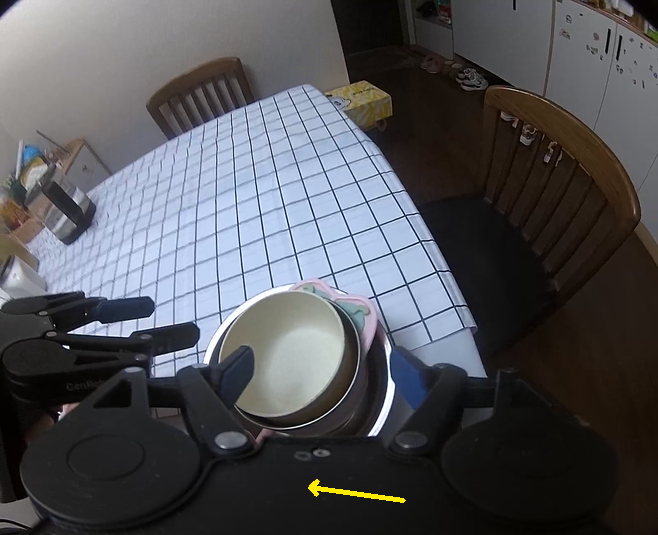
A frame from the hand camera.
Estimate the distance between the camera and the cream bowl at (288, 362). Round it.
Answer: 0.26 meters
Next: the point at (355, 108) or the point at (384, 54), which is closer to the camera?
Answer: the point at (355, 108)
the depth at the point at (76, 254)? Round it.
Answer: 0.55 meters
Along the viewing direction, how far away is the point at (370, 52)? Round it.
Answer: 2.37 meters
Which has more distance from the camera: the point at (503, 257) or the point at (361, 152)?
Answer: the point at (503, 257)
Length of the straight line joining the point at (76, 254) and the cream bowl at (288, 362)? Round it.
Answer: 0.64 meters
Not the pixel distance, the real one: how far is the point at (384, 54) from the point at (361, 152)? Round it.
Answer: 2.72 meters
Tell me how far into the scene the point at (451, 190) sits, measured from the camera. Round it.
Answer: 1.34 meters
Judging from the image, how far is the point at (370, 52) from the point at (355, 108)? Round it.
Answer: 1.96 meters
